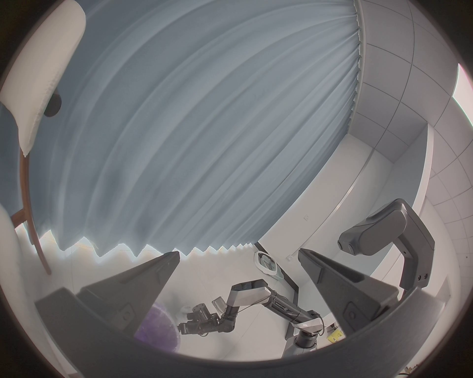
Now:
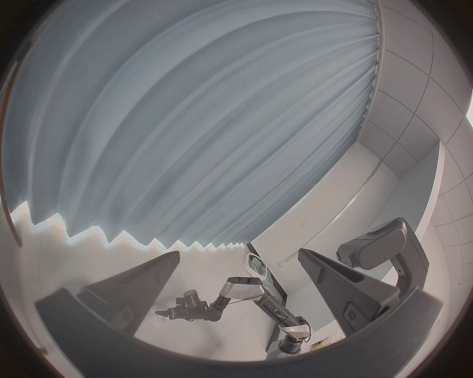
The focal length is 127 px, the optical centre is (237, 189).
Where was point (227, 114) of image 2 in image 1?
[231, 140]
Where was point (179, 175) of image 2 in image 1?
[194, 191]
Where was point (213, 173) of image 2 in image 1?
[223, 186]
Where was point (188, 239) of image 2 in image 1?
[203, 245]
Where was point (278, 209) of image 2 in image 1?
[280, 207]
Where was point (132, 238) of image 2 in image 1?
[155, 250]
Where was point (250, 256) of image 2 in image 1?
[259, 254]
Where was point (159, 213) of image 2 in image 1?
[179, 225]
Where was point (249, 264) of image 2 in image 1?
[259, 262]
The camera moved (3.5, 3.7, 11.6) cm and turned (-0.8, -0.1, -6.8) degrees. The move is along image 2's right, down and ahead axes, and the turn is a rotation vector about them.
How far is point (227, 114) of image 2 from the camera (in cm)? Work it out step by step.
In image 1: (231, 140)
Lens distortion: too large to triangulate
Depth ≈ 38.7 cm
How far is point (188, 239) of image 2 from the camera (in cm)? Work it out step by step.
In image 1: (203, 245)
Lens distortion: small
Corrected for the turn = (203, 245) rotated by (0.8, 0.1, 6.8) degrees = (197, 239)
Disparity in x = 197 - 188 = 9 px, too small to triangulate
Depth ≈ 93.0 cm
